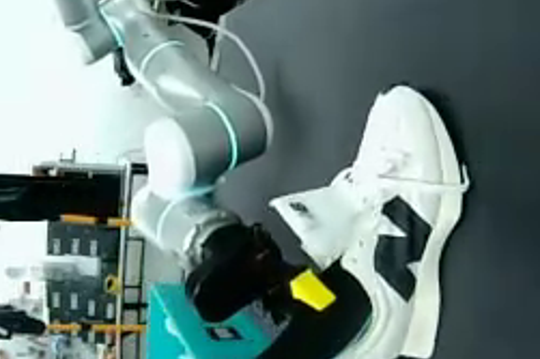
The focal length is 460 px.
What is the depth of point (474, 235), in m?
0.414
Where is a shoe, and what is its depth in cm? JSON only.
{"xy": [384, 220], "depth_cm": 42.7}
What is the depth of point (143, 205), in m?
0.641
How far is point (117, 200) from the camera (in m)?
2.779
